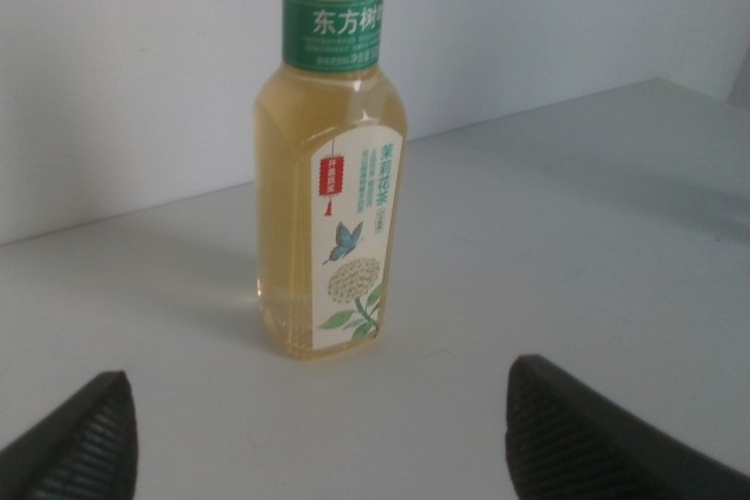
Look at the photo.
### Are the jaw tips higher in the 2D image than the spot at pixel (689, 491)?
yes

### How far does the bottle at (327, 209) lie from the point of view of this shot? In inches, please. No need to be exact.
11

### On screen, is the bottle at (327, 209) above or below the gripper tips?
above

